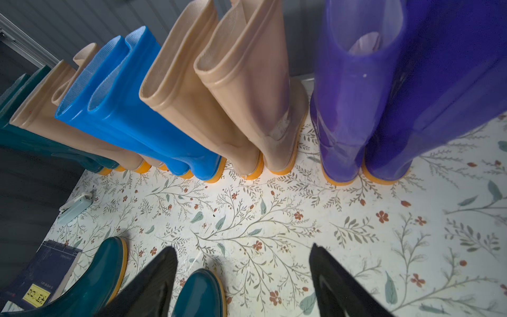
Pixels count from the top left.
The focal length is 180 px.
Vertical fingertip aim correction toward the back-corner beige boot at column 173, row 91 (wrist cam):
up
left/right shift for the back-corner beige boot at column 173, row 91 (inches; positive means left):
2.9
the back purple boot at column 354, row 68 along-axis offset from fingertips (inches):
2.2
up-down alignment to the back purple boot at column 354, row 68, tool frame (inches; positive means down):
-3.3
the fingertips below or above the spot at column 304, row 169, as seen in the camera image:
below
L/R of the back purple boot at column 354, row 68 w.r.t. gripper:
right
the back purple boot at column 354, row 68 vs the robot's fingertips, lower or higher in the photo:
higher
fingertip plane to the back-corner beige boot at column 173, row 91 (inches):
4.9
